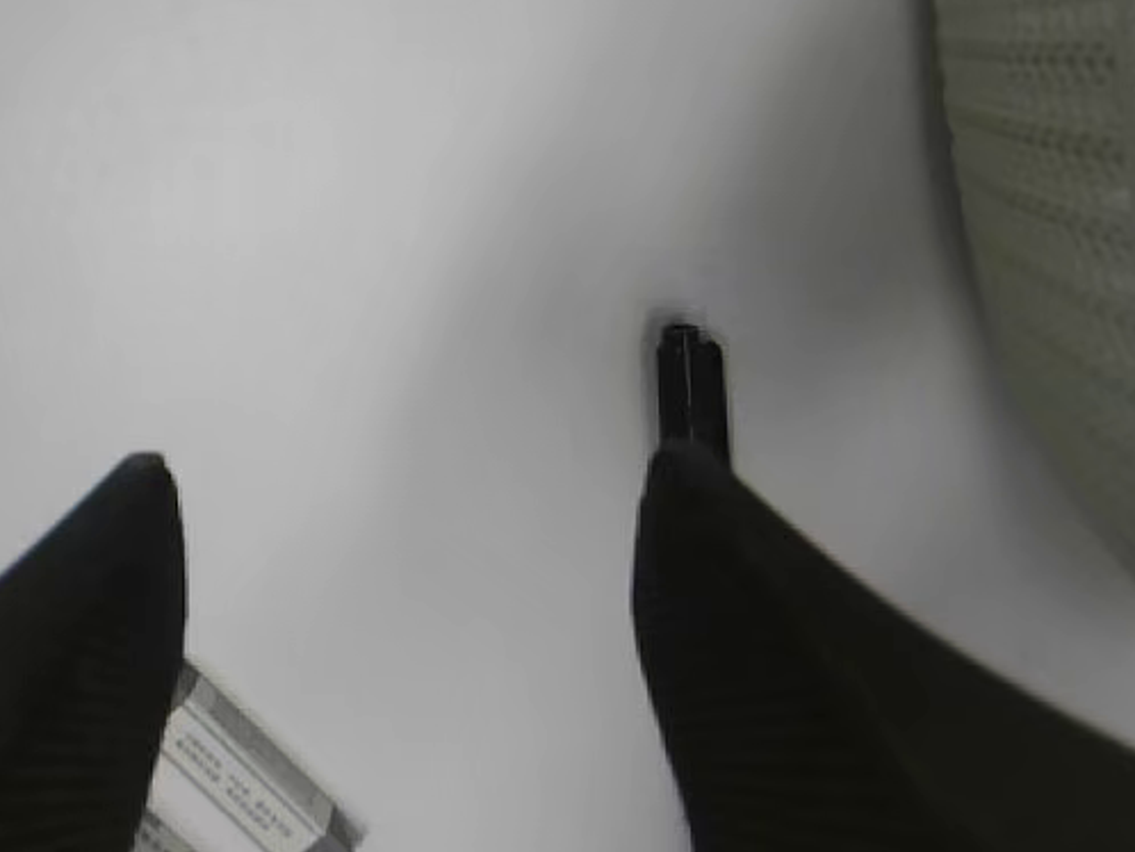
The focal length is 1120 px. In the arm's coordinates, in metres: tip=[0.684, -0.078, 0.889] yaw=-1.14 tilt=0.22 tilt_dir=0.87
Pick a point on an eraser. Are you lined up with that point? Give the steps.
Eraser: pixel (260, 773)
Going straight down, the gripper lands at: (453, 296)
Offset right in the image ≈ -0.042 m
Offset up in the image ≈ -0.108 m
Image right, in the arm's axes = (cos(yaw), sin(yaw)) = (cos(-1.14), sin(-1.14)) = (0.418, -0.909)
Image up, in the arm's axes = (-sin(yaw), cos(yaw)) = (0.909, 0.418)
Move = offset right · image right + offset up · image up = -0.042 · (0.418, -0.909) + (-0.108) · (0.909, 0.418) = (-0.116, -0.007) m
Target = tip + move = (0.684, -0.078) + (-0.116, -0.007) = (0.568, -0.085) m
Distance to move = √((-0.116)² + (-0.007)²) = 0.116 m
Lined up (within 0.02 m)? 0.116 ≥ 0.02, so no
